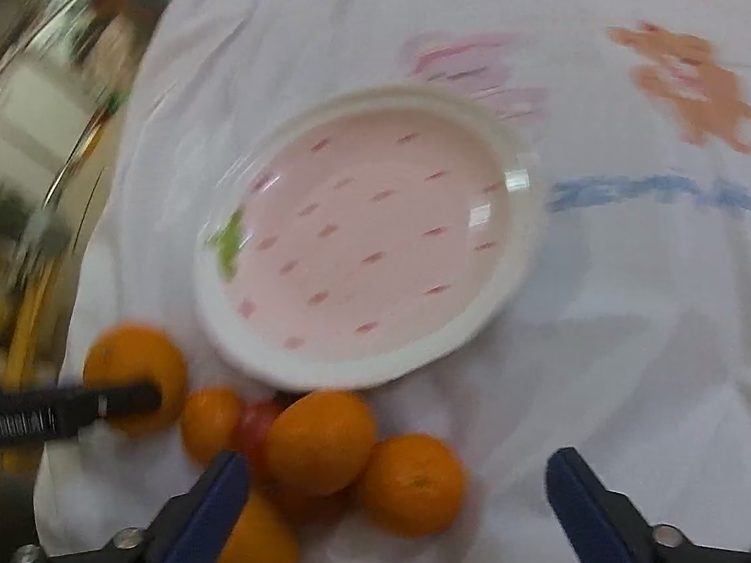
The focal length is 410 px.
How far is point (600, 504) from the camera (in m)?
0.079
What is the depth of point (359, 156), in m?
0.244
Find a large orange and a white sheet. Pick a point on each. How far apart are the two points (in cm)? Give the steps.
Large orange: pixel (320, 444), depth ≈ 14.3 cm
White sheet: pixel (724, 322), depth ≈ 14.8 cm
Gap across the image ≈ 18.8 cm
Depth gap = 14.8 - 14.3 = 0.5 cm
Total distance = √(gap across the image² + depth gap²) = √(18.8² + 0.5²) = 18.8 cm
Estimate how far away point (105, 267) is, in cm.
25.4
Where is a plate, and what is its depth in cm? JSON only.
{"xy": [379, 226], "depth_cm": 22.5}
